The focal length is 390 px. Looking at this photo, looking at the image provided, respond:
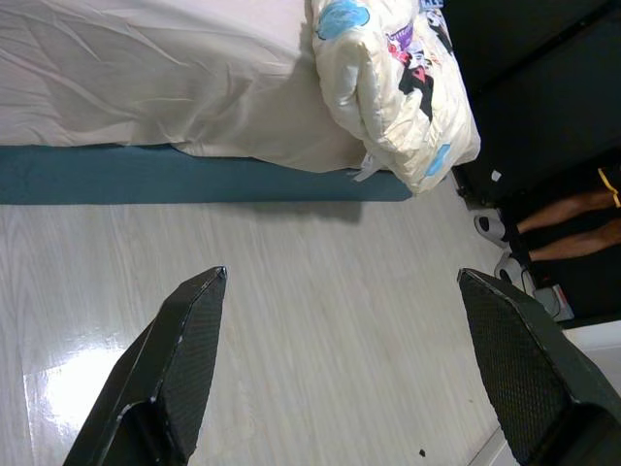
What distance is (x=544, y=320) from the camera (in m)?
0.08

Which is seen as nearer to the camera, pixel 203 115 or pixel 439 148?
pixel 203 115

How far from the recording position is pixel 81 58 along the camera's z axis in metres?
0.43

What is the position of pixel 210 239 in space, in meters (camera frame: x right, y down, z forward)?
(-0.245, 0.018, 0.900)

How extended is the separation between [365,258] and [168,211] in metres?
0.66

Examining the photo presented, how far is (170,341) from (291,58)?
0.56 meters

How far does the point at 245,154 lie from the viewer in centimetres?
73.9

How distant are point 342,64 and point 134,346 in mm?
554

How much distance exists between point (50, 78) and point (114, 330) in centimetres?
45.0

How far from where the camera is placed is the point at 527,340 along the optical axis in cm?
8.0

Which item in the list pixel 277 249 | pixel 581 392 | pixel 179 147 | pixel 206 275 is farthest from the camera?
pixel 277 249

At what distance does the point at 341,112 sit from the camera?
63.4 cm

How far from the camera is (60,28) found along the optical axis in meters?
0.39

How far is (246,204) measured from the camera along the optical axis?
1.00 metres

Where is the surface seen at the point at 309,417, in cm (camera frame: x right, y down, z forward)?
(-1.4, 44.2, 91.3)

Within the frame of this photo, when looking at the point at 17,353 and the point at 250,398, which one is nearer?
the point at 17,353

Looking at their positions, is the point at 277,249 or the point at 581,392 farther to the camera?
the point at 277,249

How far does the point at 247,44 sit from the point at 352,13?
0.16m

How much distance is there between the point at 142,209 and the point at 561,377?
854 millimetres

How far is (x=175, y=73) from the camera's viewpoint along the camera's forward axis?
49.1cm

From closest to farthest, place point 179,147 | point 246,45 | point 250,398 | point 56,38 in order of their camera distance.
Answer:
point 56,38 → point 246,45 → point 179,147 → point 250,398

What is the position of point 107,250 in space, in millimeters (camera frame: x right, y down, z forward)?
(-403, 37, 741)

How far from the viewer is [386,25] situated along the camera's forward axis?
0.71m
